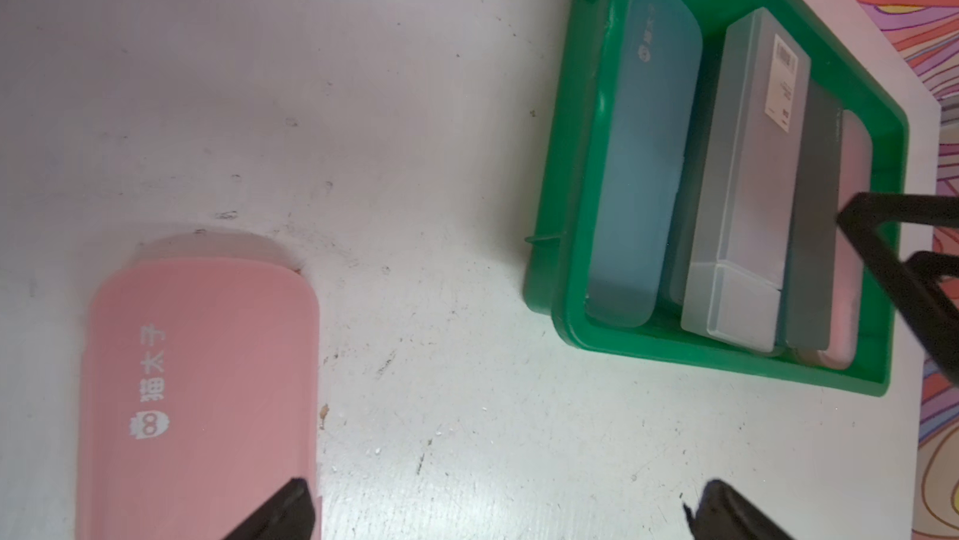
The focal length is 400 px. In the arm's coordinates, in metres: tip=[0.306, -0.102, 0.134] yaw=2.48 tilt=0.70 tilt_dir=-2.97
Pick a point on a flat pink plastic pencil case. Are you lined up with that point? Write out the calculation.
Flat pink plastic pencil case: pixel (202, 421)
Going straight down, the gripper lands at: (383, 392)
Offset right in the picture ≈ -0.071 m
Offset up in the picture ≈ 0.000 m
Picture right, in the arm's axes = (cos(yaw), sin(yaw)) = (cos(2.48), sin(2.48)) = (-0.789, 0.614)
Picture up, in the arm's axes = (-sin(yaw), cos(yaw)) = (-0.614, -0.789)
Move = offset right × picture right + offset up × picture up = -0.071 × (-0.789, 0.614) + 0.000 × (-0.614, -0.789) = (0.056, -0.044) m
Target = tip + move = (0.306, -0.102) + (0.056, -0.044) = (0.362, -0.146) m
Length of the move = √(0.056² + (-0.044)²) = 0.071 m
Lined up (within 0.02 m)? 0.071 ≥ 0.02, so no
